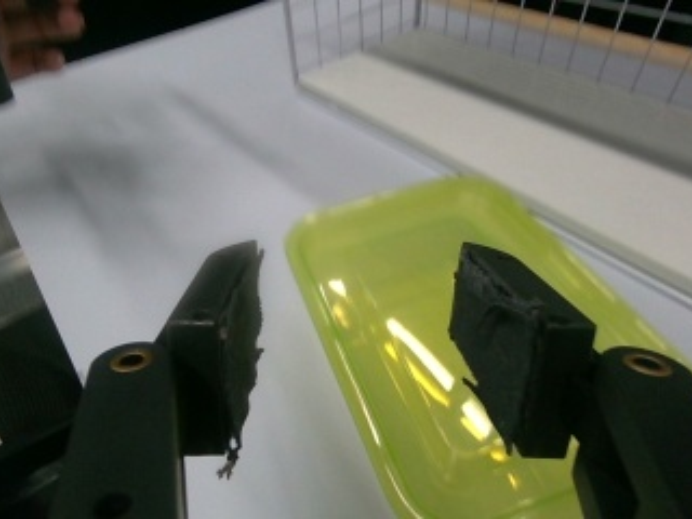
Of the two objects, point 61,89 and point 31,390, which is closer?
point 31,390

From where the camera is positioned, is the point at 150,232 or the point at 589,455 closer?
the point at 589,455

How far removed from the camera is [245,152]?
14.07 inches

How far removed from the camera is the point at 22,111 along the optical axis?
427 mm

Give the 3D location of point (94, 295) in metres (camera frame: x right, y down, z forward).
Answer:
(-0.145, 0.020, 0.259)

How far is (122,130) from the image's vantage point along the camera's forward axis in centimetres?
39.1

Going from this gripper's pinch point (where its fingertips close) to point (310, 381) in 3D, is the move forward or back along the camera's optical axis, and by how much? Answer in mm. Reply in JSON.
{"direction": "forward", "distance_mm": 105}

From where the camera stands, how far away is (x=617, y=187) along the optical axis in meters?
0.286

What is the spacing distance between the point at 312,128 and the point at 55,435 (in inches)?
13.42

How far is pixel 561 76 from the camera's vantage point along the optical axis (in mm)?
388

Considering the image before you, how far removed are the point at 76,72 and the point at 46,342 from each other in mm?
337

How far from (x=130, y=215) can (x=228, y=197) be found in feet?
0.219

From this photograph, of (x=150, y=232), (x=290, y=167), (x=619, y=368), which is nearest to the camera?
(x=619, y=368)

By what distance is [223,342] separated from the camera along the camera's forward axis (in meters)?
0.072

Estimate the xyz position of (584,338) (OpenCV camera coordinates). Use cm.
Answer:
(3.5, 1.2, 7.2)

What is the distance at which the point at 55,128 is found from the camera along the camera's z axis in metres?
0.399

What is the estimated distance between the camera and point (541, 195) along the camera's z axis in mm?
282

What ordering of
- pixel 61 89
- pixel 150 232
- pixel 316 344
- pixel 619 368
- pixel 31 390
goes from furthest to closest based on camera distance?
pixel 61 89 > pixel 150 232 > pixel 31 390 > pixel 316 344 > pixel 619 368

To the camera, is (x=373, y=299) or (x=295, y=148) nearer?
(x=373, y=299)

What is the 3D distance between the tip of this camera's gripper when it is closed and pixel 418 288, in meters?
0.144

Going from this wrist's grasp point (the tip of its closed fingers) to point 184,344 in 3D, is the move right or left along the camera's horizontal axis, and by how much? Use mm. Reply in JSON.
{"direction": "left", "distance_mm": 25}

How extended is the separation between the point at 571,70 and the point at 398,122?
16.0 centimetres

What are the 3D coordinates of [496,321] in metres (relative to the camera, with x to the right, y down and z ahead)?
(0.026, 0.011, 0.084)

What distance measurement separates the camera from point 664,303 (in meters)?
0.243

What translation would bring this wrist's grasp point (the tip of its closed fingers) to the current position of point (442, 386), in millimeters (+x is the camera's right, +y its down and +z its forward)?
(42, 50, 101)

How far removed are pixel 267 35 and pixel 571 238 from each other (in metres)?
0.411

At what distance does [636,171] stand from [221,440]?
0.999 ft
